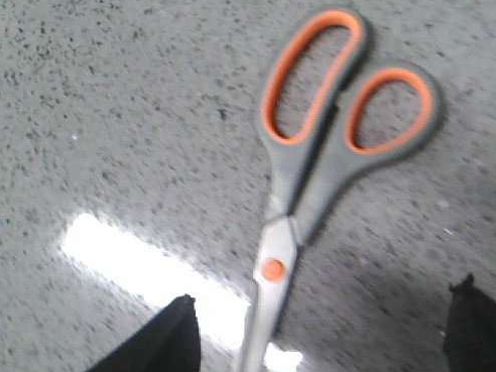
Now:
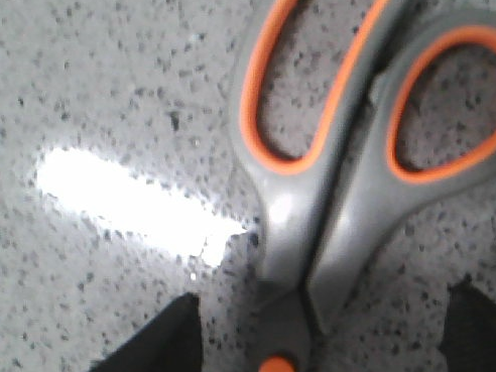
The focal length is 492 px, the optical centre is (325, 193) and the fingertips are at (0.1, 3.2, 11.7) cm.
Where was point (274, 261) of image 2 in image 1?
[275, 198]
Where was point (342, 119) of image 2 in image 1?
[320, 115]
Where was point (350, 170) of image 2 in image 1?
[323, 145]
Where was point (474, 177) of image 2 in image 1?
[398, 153]
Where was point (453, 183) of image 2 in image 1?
[385, 156]
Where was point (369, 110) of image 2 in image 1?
[337, 113]
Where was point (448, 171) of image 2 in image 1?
[382, 148]
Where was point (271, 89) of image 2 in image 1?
[281, 99]
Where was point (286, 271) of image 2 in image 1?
[281, 204]
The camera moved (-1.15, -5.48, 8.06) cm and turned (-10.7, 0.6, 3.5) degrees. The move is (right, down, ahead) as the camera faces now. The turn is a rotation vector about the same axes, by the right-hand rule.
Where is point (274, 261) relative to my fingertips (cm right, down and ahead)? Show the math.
Match in image 1: (275, 198)
Lens distortion: small
Without the rotation = (275, 198) rotated by (10.7, -0.6, -3.5) degrees = (267, 109)
Shift in y = 109 - 261 = -152 px
Pixels from centre = 109 - 193 = -84 px
Depth = (focal length * move down - pixels from centre * move ahead) / shift = (492 * (-5.48) - (-84) * 8.06) / (-152) = (-2696.16 - (-677.04)) / (-152) = -2019.12 / (-152) = 13.3 cm
Right of the camera = (x - centre x) * depth / focal length = (274 - 325) * 13.3 / 492 = -1.4 cm
Down from the camera = (y - centre y) * depth / focal length = (261 - 193) * 13.3 / 492 = 1.8 cm
From the fingertips = (right, down, depth) - fingertips = (-1.4, 1.8, 13.3) - (0.1, 3.2, 11.7) = (-1.5, -1.4, 1.6) cm
If I closed now, would that point be between the fingertips? no
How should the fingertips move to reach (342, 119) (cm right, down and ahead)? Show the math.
Match in image 1: (320, 115)
Lens distortion: small
Without the rotation = (320, 115) rotated by (10.7, -0.6, -3.5) degrees = (307, 17)
Shift in y = 17 - 119 = -102 px
Pixels from centre = 17 - 193 = -176 px
Depth = (focal length * move down - pixels from centre * move ahead) / shift = (492 * (-5.48) - (-176) * 8.06) / (-102) = (-2696.16 - (-1418.56)) / (-102) = -1277.6 / (-102) = 12.5 cm
Right of the camera = (x - centre x) * depth / focal length = (342 - 325) * 12.5 / 492 = 0.4 cm
Down from the camera = (y - centre y) * depth / focal length = (119 - 193) * 12.5 / 492 = -1.9 cm
From the fingertips = (right, down, depth) - fingertips = (0.4, -1.9, 12.5) - (0.1, 3.2, 11.7) = (0.3, -5.1, 0.8) cm
If I closed now, would that point be between the fingertips? no
